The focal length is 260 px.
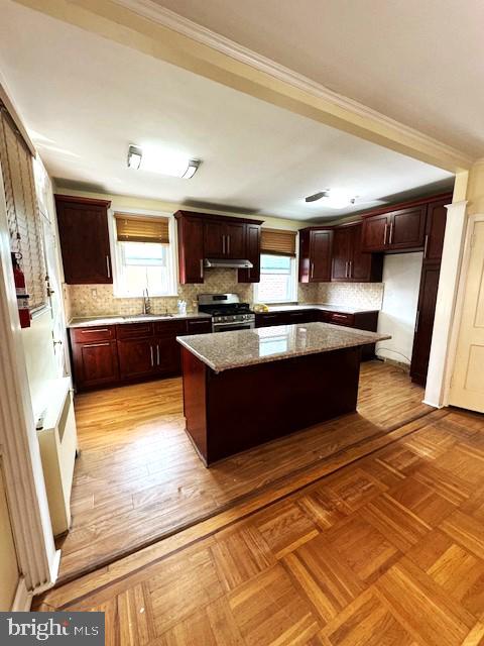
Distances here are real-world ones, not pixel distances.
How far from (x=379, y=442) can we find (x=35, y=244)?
11.0ft

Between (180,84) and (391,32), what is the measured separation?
116cm

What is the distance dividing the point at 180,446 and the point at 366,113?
9.72ft

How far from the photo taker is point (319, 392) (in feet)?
8.54

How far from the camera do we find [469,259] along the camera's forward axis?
2.78 m

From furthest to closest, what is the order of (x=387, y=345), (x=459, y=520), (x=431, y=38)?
(x=387, y=345) > (x=459, y=520) > (x=431, y=38)

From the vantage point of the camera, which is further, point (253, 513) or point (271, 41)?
point (253, 513)

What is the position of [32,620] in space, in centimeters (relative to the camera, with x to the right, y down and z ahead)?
(-85, 120, 106)

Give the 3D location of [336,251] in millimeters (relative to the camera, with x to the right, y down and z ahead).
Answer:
(1782, -1343, 4953)

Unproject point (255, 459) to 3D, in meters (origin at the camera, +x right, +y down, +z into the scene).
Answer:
(0.11, 1.13, 2.16)

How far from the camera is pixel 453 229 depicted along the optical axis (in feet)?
9.12

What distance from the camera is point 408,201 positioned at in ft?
12.3

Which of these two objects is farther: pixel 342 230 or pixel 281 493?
pixel 342 230

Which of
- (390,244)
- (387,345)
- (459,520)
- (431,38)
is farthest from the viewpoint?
(387,345)

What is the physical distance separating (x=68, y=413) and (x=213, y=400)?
1.05 m

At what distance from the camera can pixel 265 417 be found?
2312 mm

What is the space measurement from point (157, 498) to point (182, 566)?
51cm

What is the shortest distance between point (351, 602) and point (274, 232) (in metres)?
5.02

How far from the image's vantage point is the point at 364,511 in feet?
5.57

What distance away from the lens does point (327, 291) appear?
569 centimetres

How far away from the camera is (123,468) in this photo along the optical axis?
2.08 metres

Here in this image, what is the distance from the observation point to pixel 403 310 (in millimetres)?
4324

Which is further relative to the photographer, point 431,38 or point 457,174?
point 457,174
